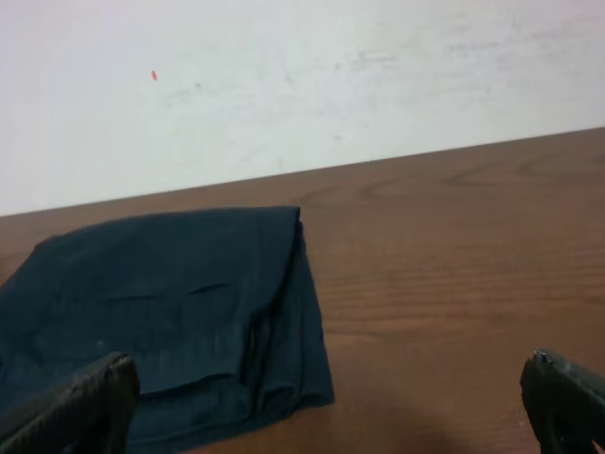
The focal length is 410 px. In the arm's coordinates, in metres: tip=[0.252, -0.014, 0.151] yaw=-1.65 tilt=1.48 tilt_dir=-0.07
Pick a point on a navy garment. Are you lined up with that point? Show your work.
Navy garment: at (179, 289)
Spot straight below the gripper: below the image
Gap right in the image: about -0.133 m
Gap up in the image: about 0.183 m
Image right, in the arm's axes = (cos(yaw), sin(yaw)) = (cos(-1.65), sin(-1.65)) = (-0.079, -0.997)
Image up, in the arm's axes = (-sin(yaw), cos(yaw)) = (0.997, -0.079)
Move = gap right * image right + gap up * image up = -0.133 * (-0.079, -0.997) + 0.183 * (0.997, -0.079) = (0.193, 0.118) m
New position = tip + move = (0.252, -0.014) + (0.193, 0.118) = (0.445, 0.104) m
Distance to move = sqrt(0.193^2 + 0.118^2) = 0.226 m
Lined up (within 0.02 m)? 0.226 >= 0.02, so no
